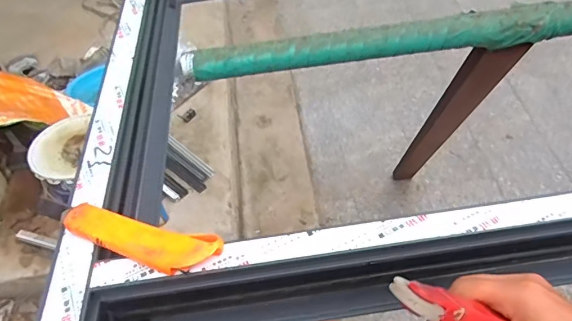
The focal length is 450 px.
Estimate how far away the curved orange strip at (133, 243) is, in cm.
38.3
